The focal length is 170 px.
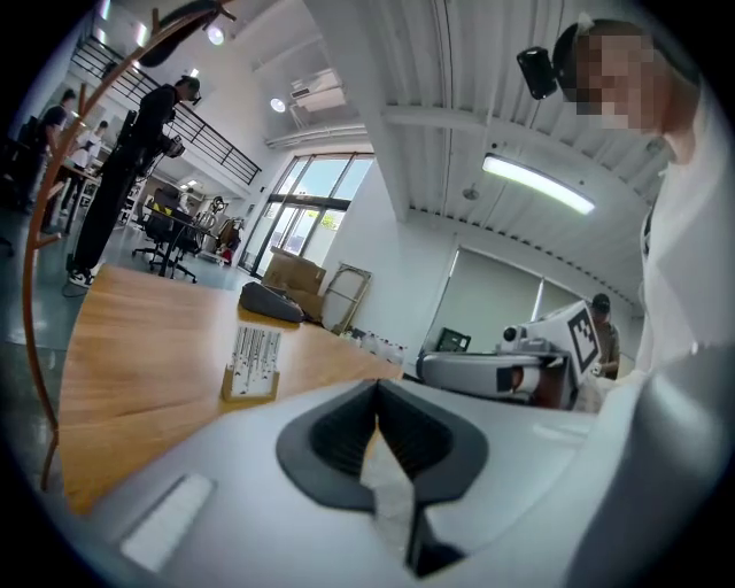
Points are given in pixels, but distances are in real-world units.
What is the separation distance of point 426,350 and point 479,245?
205.1 centimetres

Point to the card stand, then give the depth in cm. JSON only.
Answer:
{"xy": [233, 385], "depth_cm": 24.5}

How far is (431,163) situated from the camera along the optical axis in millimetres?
1822

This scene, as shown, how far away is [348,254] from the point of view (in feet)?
10.94

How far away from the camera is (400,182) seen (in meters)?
2.22

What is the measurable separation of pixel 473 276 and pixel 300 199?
185.68 inches

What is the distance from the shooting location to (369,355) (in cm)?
85.1

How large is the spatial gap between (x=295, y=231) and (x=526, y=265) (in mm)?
5171

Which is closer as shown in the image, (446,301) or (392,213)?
(446,301)

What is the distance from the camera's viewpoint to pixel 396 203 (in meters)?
2.66

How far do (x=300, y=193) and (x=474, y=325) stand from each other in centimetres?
541.5

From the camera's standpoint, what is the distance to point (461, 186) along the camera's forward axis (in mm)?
1972

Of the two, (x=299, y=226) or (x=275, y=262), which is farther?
(x=299, y=226)

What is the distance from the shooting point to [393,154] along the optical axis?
172.3 centimetres

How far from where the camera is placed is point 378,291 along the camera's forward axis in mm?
3066

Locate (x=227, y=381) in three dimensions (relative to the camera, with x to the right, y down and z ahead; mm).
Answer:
(-255, 157, 238)

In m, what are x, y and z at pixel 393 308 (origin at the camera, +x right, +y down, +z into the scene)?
(0.390, 0.246, 2.953)

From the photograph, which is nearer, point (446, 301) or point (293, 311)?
point (293, 311)
